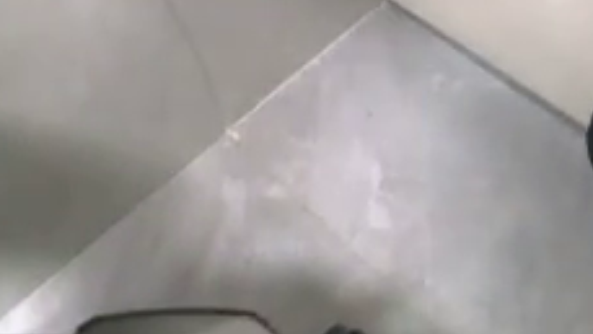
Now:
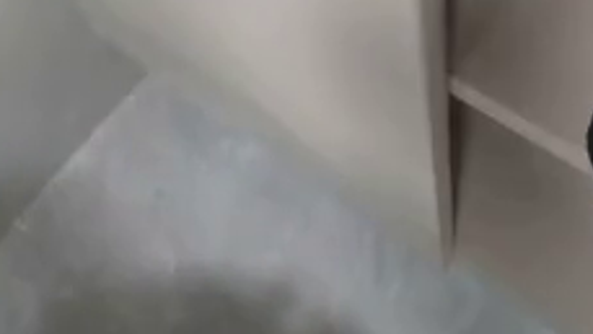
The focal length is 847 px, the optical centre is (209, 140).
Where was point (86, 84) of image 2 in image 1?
[316, 5]
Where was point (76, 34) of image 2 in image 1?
out of view
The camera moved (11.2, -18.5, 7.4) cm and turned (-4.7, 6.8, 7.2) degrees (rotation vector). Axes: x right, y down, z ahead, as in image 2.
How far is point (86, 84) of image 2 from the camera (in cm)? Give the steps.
Same point in image 1: (316, 5)
Lens distortion: small
Corrected for the turn = (316, 5) rotated by (4.7, -6.8, -7.2) degrees = (194, -72)
Parallax in y = -72 - 84 = -156 px
Pixels from centre = -72 - 140 = -212 px
Depth = (focal length * move down - pixels from centre * move ahead) / parallax = (847 * (-18.5) - (-212) * 7.4) / (-156) = (-15669.5 - (-1568.8)) / (-156) = -14100.7 / (-156) = 90.4 cm
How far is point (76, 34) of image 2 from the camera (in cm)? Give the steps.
Same point in image 1: out of view, so can't triangulate
Estimated depth: about 83.7 cm
